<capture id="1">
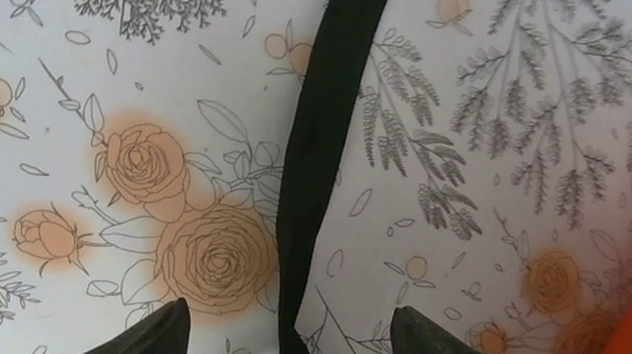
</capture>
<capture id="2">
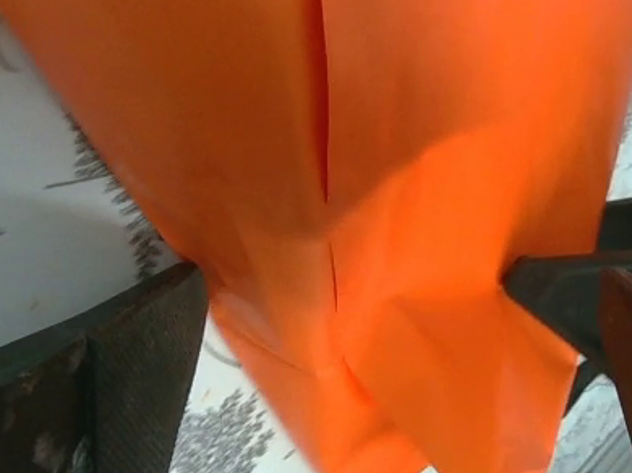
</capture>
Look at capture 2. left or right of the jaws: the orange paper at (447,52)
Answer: Right
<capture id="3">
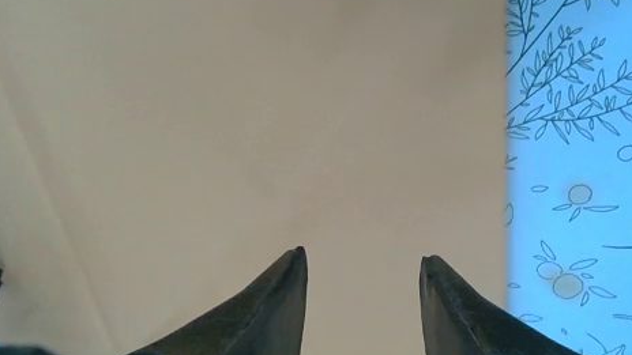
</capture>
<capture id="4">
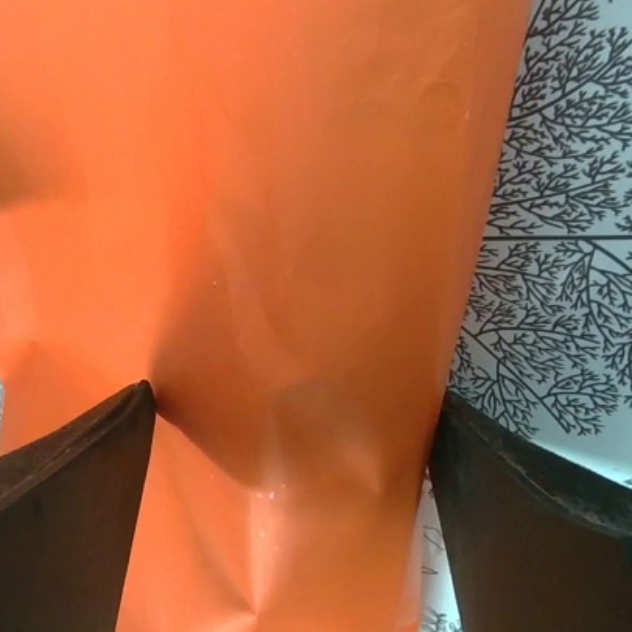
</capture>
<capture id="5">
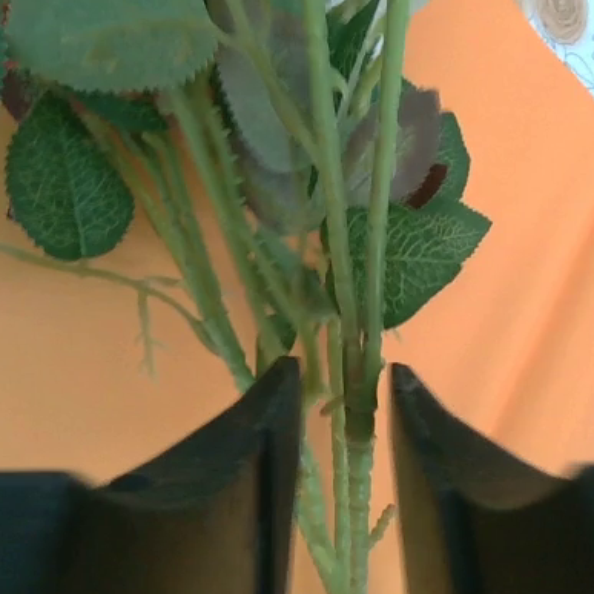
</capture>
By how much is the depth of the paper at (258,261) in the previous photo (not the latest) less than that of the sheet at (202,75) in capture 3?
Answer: 12.5 cm
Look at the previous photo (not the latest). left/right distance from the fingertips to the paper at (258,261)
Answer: Left by 0.5 cm
